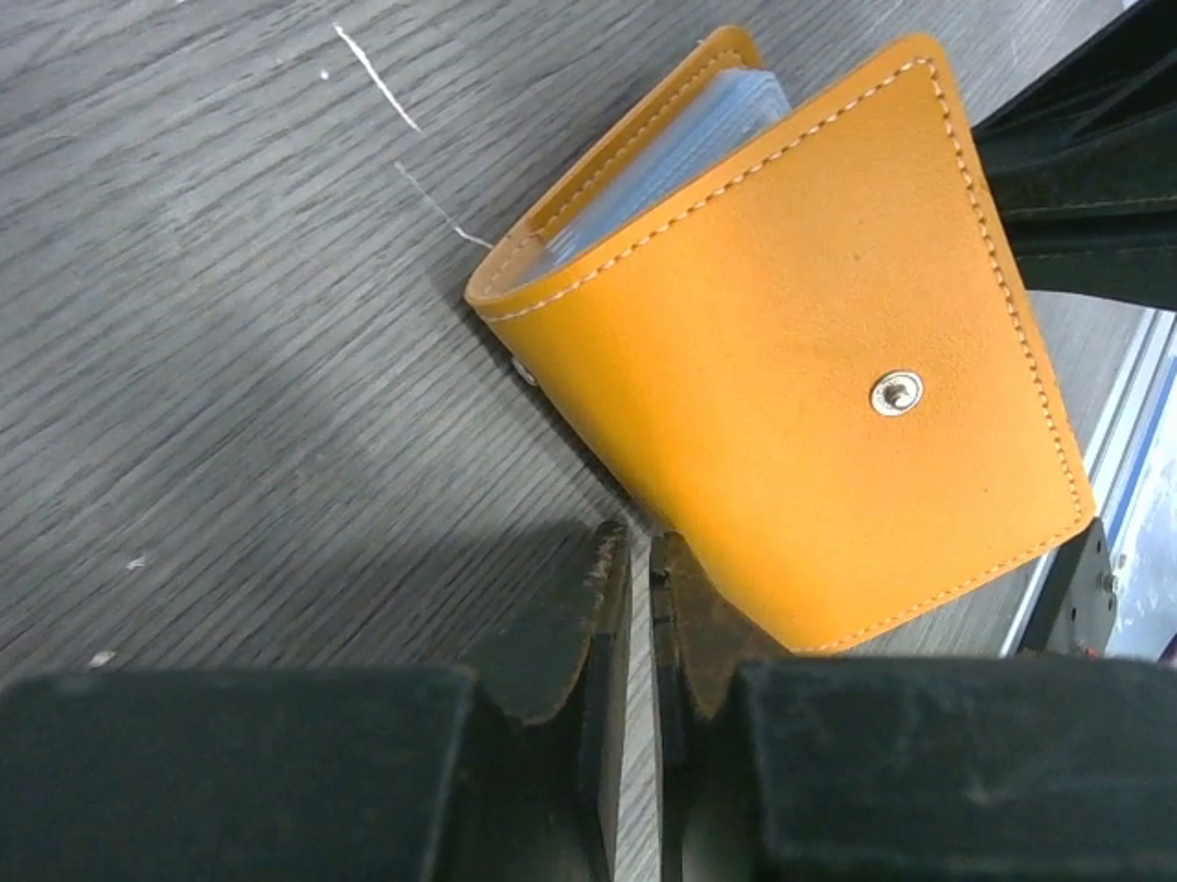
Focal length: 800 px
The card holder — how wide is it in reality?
Around 2.9 inches

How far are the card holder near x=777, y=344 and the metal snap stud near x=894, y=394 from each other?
Around 0.9 inches

